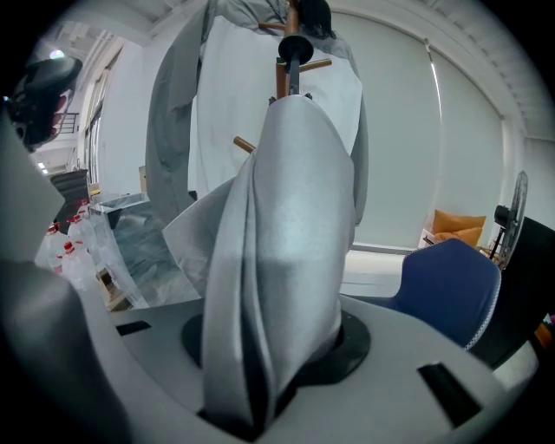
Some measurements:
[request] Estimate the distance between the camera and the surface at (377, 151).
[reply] I'd estimate 67.4 centimetres.
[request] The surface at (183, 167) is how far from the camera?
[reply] The surface at (183, 167) sits about 22.2 centimetres away.
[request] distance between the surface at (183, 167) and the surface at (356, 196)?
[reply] It's about 43.6 centimetres.
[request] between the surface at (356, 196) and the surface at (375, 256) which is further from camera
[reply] The surface at (375, 256) is more distant.
